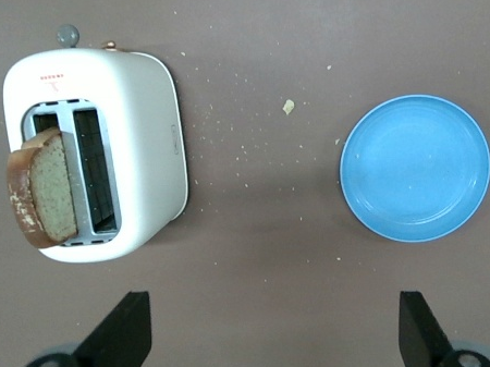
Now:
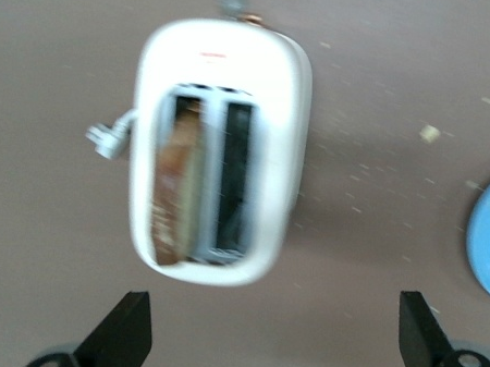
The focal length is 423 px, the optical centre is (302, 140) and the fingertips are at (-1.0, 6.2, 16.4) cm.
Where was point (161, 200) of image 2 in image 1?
[17, 191]
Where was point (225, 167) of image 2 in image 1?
[87, 162]
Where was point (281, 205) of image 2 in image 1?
[140, 182]
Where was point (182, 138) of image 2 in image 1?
[33, 143]
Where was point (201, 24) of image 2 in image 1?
[40, 55]
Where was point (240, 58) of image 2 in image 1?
[74, 74]
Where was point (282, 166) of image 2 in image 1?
[131, 151]
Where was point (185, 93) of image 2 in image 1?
[40, 111]
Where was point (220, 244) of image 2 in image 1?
[102, 226]
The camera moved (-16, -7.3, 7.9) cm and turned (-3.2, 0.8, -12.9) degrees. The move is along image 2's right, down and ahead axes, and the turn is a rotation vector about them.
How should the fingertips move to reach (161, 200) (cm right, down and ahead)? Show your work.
Same point in image 1: (17, 191)
Lens distortion: small
Without the rotation = (17, 191) rotated by (3.2, -0.8, 12.9) degrees = (7, 102)
Shift in x = 7 − 161 = -154 px
Pixels from centre = 7 − 302 = -295 px
Depth = (focal length × move right − pixels from centre × move ahead) ÷ shift = (423 × (-16) − (-295) × 7.9) ÷ (-154) = (-6768 − (-2330.5)) ÷ (-154) = -4437.5 ÷ (-154) = 28.8 cm
Right of the camera = (x − centre x) × depth ÷ focal length = (161 − 302) × 28.8 ÷ 423 = -9.6 cm
Down from the camera = (y − centre y) × depth ÷ focal length = (200 − 140) × 28.8 ÷ 423 = 4.1 cm
Offset = (right, down, depth) − fingertips = (-9.6, 4.1, 28.8) − (-1.0, 6.2, 16.4) = (-8.6, -2.1, 12.4) cm
Between the fingers? no
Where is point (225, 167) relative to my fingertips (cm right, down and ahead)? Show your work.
Same point in image 1: (87, 162)
Lens distortion: small
Without the rotation = (87, 162) rotated by (3.2, -0.8, 12.9) degrees = (82, 89)
Shift in x = 82 − 225 = -143 px
Pixels from centre = 82 − 302 = -220 px
Depth = (focal length × move right − pixels from centre × move ahead) ÷ shift = (423 × (-16) − (-220) × 7.9) ÷ (-143) = (-6768 − (-1738)) ÷ (-143) = -5030 ÷ (-143) = 35.2 cm
Right of the camera = (x − centre x) × depth ÷ focal length = (225 − 302) × 35.2 ÷ 423 = -6.4 cm
Down from the camera = (y − centre y) × depth ÷ focal length = (167 − 140) × 35.2 ÷ 423 = 2.2 cm
Offset = (right, down, depth) − fingertips = (-6.4, 2.2, 35.2) − (-1.0, 6.2, 16.4) = (-5.4, -4.0, 18.8) cm
Between the fingers? no
